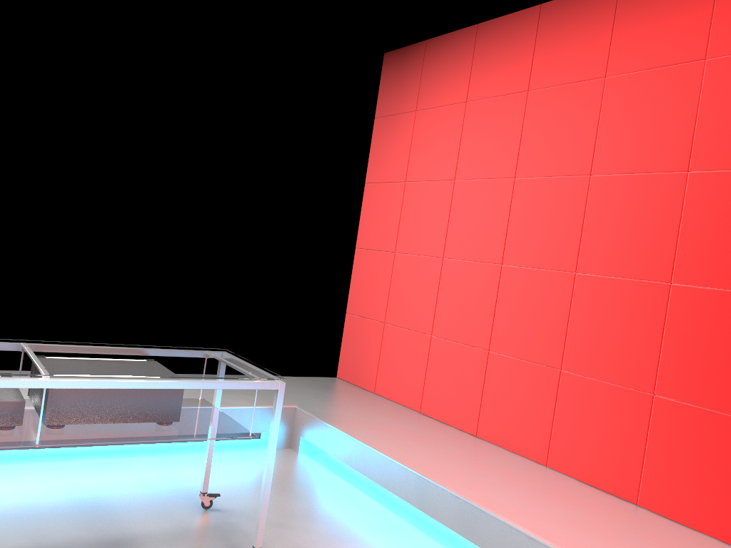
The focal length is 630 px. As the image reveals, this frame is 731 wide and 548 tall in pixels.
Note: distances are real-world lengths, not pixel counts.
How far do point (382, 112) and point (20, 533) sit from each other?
140 inches

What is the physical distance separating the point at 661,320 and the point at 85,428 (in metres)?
2.37

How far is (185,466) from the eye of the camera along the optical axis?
125 inches

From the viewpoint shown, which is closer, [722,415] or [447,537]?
[722,415]

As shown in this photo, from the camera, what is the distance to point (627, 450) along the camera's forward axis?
2.88 meters

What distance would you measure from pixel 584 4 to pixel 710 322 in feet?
5.91

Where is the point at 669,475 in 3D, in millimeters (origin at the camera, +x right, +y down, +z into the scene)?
(1303, 865, 2717)

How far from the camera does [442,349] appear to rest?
3.93m

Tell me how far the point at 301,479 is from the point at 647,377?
5.73 ft

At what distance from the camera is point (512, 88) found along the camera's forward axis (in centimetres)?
370

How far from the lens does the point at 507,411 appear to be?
137 inches

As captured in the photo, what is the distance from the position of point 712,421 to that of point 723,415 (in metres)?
0.05

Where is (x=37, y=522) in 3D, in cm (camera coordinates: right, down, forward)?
(-123, 93, 237)

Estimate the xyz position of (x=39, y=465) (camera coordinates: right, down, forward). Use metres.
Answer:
(-1.50, 0.88, 2.92)

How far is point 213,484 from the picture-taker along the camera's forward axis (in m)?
2.99

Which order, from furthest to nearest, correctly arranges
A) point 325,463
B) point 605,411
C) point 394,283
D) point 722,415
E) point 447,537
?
point 394,283 → point 325,463 → point 605,411 → point 447,537 → point 722,415

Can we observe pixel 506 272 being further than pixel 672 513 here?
Yes

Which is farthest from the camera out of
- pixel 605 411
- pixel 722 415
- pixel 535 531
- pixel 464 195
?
pixel 464 195

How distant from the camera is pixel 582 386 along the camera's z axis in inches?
122

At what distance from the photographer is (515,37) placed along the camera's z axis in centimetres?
373

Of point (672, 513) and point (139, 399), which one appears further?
point (672, 513)

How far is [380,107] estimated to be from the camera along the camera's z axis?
477 centimetres

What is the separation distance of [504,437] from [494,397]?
220 millimetres
